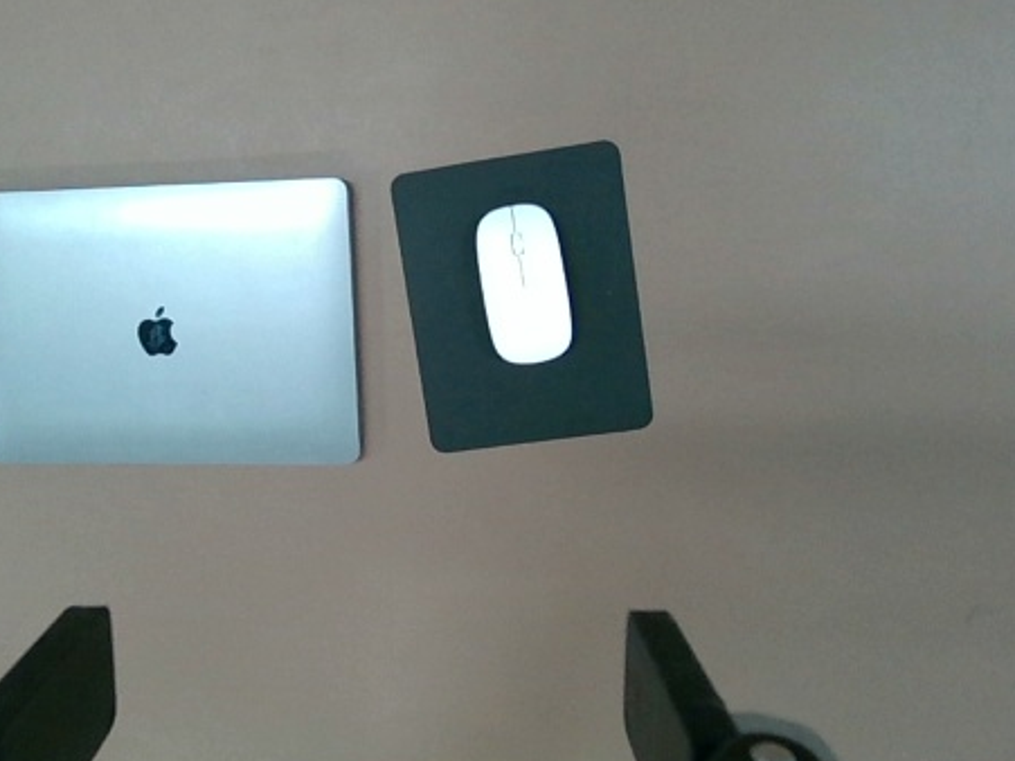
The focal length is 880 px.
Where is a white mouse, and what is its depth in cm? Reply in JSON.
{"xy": [518, 248], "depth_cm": 61.1}
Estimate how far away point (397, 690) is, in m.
0.689
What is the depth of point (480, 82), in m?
0.616
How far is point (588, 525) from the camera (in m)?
0.653
